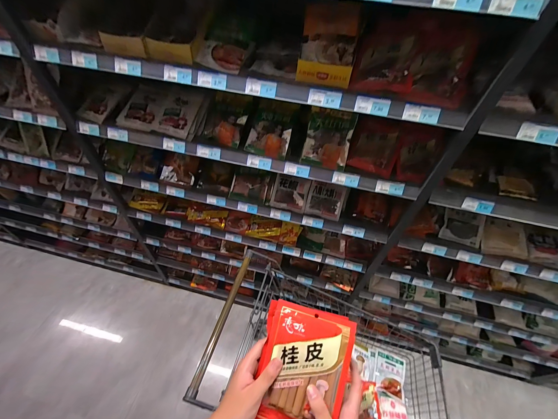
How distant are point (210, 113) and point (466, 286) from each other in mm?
1175

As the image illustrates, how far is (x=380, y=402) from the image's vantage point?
934mm

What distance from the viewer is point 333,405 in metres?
0.371

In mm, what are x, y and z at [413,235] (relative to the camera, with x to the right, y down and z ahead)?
(478, 93, 849)

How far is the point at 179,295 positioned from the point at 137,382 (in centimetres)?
47.4

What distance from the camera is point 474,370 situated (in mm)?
1431

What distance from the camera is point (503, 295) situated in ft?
3.141

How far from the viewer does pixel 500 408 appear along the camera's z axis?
4.348 feet

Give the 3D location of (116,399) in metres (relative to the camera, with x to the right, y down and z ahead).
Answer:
(-0.835, 0.973, 1.230)

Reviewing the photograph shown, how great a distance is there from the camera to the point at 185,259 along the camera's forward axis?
140.3cm

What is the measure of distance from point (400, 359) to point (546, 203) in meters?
0.796

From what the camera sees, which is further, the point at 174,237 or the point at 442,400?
the point at 174,237

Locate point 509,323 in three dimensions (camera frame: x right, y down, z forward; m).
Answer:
(1.043, 0.516, 1.082)

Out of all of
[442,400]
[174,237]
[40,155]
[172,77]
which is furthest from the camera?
[174,237]

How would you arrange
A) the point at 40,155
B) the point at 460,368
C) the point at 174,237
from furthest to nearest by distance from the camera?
the point at 460,368, the point at 174,237, the point at 40,155

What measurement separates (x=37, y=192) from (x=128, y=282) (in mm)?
714

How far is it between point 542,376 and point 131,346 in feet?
7.816

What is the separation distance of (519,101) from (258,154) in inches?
24.99

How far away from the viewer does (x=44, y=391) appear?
1.192m

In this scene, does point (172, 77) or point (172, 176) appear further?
point (172, 176)

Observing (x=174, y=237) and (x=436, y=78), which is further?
(x=174, y=237)

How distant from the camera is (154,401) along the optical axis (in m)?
1.256

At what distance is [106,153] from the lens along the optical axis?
967mm
